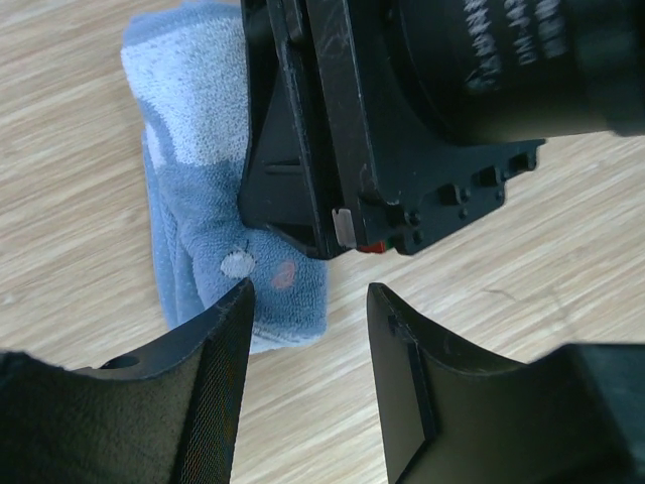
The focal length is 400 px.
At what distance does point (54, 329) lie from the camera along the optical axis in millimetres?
189

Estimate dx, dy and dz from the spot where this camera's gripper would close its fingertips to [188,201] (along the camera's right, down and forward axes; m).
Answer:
(-0.051, -0.036, 0.011)

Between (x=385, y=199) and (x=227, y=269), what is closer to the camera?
(x=385, y=199)

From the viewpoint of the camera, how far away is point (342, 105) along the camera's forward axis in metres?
0.077

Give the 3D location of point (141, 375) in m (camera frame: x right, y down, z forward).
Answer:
(-0.029, 0.021, 0.063)

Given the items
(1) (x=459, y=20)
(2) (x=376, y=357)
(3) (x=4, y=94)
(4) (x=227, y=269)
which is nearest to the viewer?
(1) (x=459, y=20)

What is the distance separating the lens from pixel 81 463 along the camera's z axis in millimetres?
44

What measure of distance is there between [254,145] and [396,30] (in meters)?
0.073

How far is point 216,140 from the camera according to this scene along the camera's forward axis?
0.495ft

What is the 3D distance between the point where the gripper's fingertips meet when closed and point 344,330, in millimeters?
69

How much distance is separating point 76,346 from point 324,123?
0.173 metres

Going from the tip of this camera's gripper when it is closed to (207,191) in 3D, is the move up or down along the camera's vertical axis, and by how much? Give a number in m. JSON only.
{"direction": "up", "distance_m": 0.039}

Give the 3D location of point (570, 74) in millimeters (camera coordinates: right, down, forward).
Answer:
(37, -25, 58)

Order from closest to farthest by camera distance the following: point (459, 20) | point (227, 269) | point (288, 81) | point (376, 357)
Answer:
point (459, 20) → point (288, 81) → point (376, 357) → point (227, 269)

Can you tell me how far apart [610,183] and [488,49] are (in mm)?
219

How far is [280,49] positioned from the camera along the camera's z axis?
88 mm

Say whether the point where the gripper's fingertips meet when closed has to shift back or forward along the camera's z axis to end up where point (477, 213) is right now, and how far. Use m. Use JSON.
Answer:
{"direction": "back", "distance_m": 0.038}

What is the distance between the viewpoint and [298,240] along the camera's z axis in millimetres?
117

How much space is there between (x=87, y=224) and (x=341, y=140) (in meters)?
0.161

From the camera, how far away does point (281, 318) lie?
161 millimetres

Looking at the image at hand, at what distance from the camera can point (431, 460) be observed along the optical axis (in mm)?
75

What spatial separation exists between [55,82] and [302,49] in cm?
16.0

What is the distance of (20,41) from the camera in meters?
0.183

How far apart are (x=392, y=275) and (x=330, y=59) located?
152 millimetres

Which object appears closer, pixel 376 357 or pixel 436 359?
pixel 436 359

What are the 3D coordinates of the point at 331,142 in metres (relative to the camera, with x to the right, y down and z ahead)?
(0.002, -0.025, 0.097)

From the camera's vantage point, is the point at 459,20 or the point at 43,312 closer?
the point at 459,20
